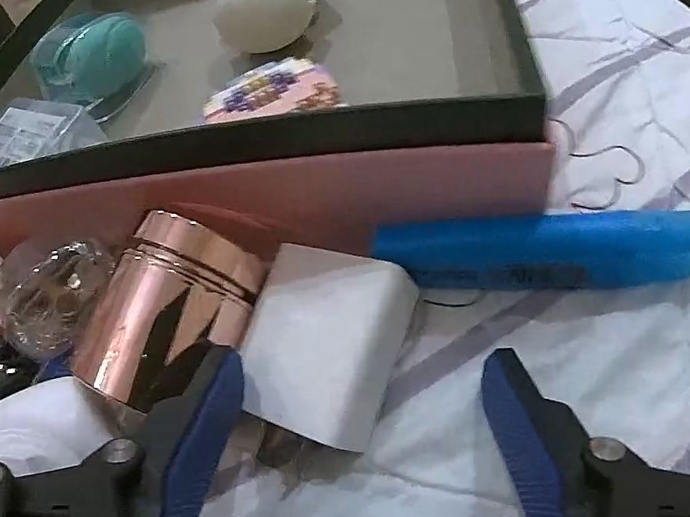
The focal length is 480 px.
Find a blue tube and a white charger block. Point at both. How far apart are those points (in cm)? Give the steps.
Blue tube: at (548, 246), depth ≈ 12.3 cm
White charger block: at (334, 354), depth ≈ 11.8 cm
Gap across the image ≈ 6.4 cm
Depth gap = 12.3 - 11.8 = 0.5 cm
Total distance = √(gap across the image² + depth gap²) = √(6.4² + 0.5²) = 6.4 cm
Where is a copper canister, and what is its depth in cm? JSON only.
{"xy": [171, 312], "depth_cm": 11.5}
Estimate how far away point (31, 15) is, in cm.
23.8
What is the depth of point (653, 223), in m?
0.117
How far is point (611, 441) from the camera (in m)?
0.074
